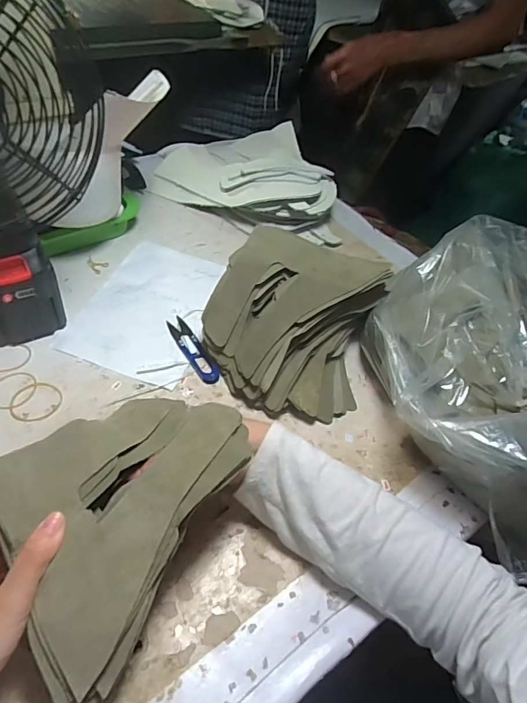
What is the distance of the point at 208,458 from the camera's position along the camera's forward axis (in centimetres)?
32.0

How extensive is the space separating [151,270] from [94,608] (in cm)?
41.6

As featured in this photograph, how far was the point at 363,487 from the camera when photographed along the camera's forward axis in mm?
367

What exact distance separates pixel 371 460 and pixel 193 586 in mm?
199

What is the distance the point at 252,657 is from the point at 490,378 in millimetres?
289

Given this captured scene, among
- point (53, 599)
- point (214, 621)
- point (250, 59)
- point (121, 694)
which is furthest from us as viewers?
point (250, 59)

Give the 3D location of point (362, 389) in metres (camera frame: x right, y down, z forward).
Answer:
(0.109, 0.042, 0.507)

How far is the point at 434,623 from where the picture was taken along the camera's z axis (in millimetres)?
337

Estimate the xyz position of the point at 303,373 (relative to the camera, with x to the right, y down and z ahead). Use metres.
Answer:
(0.042, 0.023, 0.484)

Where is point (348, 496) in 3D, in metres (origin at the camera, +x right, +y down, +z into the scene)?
(0.065, 0.111, 0.353)

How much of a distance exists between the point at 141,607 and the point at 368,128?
4.028 ft

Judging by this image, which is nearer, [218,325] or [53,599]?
[53,599]

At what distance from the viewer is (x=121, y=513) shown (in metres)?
0.301

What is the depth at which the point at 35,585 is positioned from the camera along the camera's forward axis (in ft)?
0.925

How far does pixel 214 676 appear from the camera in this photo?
0.328 metres

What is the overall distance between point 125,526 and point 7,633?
0.275 ft

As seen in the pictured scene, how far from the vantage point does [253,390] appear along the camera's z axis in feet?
1.514

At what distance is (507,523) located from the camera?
387mm

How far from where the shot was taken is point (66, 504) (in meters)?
0.306

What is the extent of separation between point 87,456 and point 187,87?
118.9 centimetres

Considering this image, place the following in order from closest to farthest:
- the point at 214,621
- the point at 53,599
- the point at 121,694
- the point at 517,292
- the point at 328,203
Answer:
the point at 53,599, the point at 121,694, the point at 214,621, the point at 517,292, the point at 328,203

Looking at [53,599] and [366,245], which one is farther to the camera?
[366,245]

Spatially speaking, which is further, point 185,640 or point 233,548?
point 233,548
